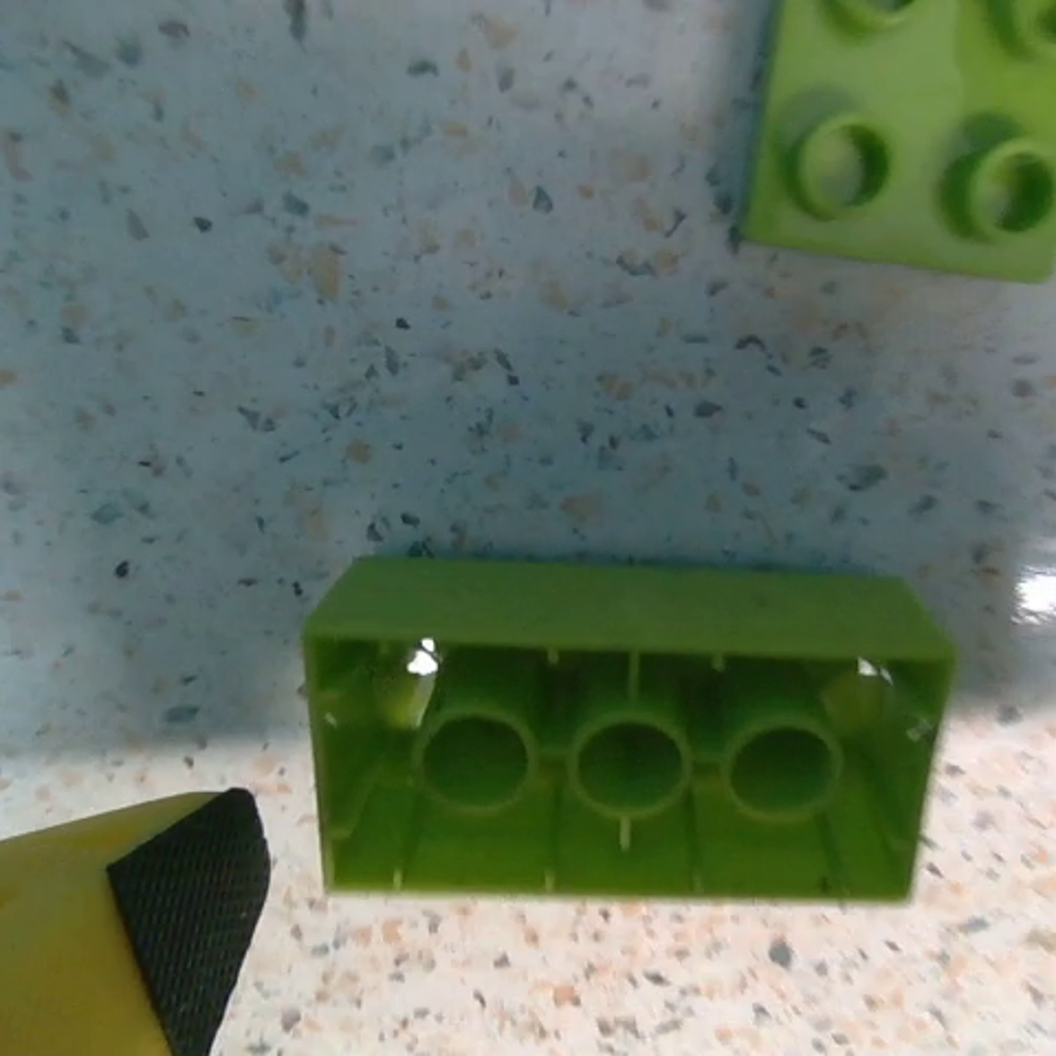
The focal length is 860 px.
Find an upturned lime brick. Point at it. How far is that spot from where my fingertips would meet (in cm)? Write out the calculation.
Where the fingertips would meet: at (671, 841), depth ≈ 9.3 cm
Upturned lime brick: at (628, 738), depth ≈ 9.5 cm
Ahead = object depth - fingertip depth = 9.5 - 9.3 = 0.2 cm
Right of the fingertips ≈ -0.5 cm
Down from the fingertips ≈ -1.1 cm
Straight-line distance = √(ahead² + right² + down²) = √(0.2² + (-0.5)² + (-1.1)²) = 1.2 cm
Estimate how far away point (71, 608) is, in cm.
10.3
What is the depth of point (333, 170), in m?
0.088
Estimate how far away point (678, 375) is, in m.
0.097
